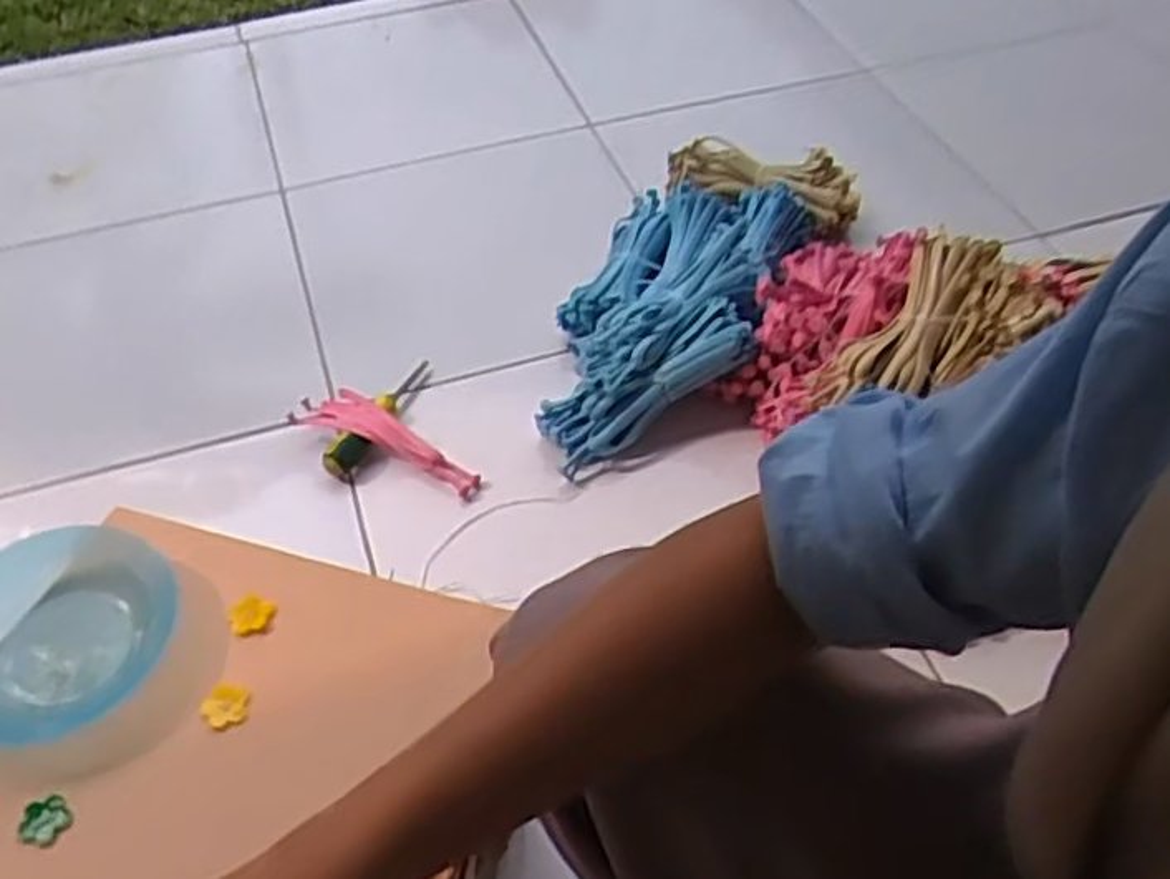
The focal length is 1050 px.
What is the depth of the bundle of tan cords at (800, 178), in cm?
117.0
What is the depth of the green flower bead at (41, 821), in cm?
50.8
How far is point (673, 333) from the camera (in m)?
0.98
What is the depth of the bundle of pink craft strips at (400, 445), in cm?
97.4
